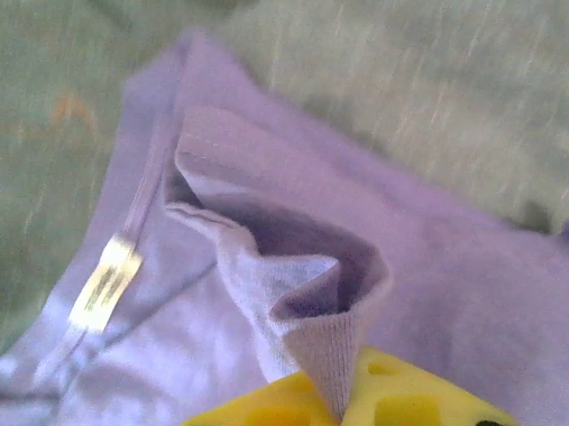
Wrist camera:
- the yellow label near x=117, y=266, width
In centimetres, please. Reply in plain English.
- To fit around the yellow label near x=117, y=266, the fingers should spread 1.7 cm.
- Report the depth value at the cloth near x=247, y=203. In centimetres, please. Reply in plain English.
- The picture puts the cloth near x=247, y=203 at a depth of 18.4 cm.
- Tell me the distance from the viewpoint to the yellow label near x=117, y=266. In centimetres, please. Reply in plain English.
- The depth of the yellow label near x=117, y=266 is 20.2 cm.
